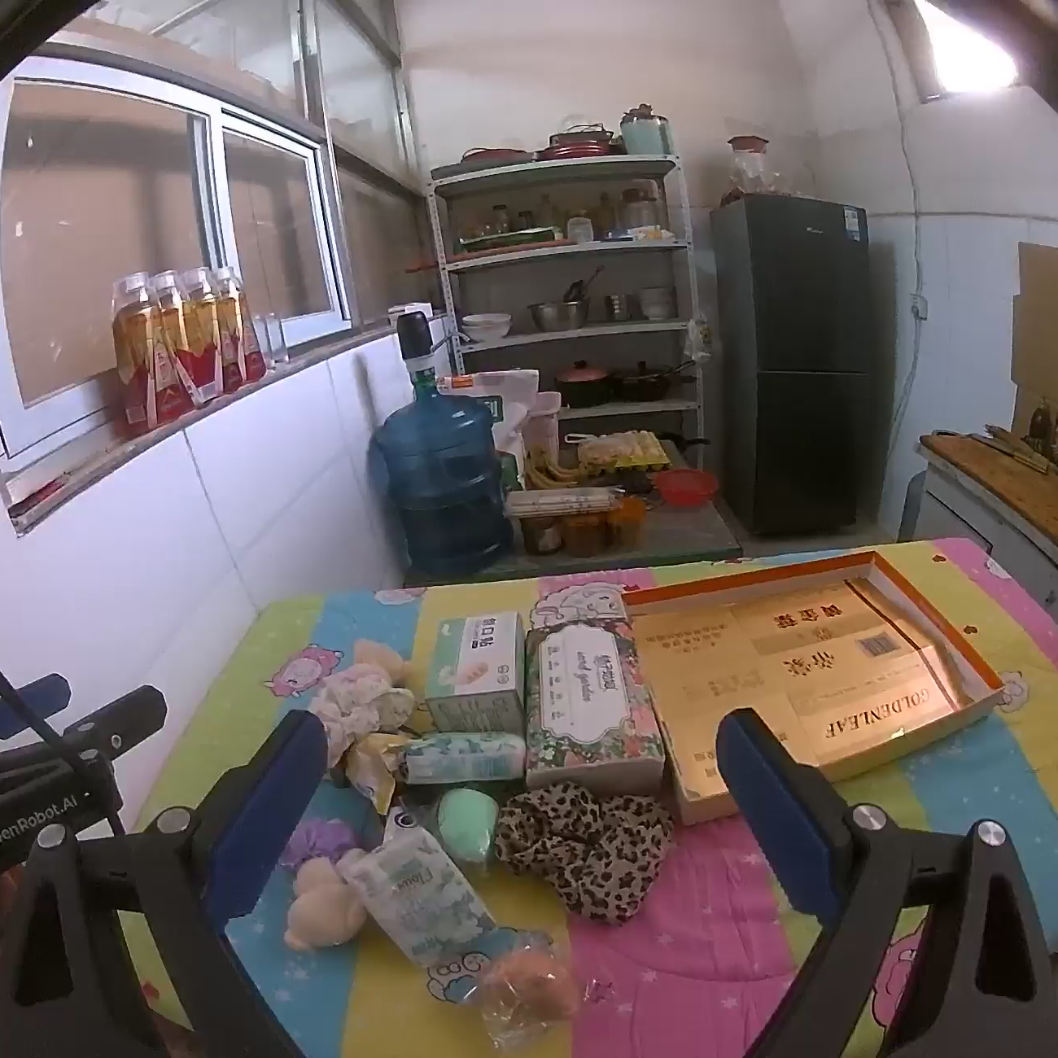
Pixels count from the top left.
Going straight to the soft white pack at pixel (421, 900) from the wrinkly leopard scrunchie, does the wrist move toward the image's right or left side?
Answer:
left
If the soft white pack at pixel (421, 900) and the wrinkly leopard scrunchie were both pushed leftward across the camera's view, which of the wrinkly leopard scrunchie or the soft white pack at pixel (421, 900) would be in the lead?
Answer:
the soft white pack
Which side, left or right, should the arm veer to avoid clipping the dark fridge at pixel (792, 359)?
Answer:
left
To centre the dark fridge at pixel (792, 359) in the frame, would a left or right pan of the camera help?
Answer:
right
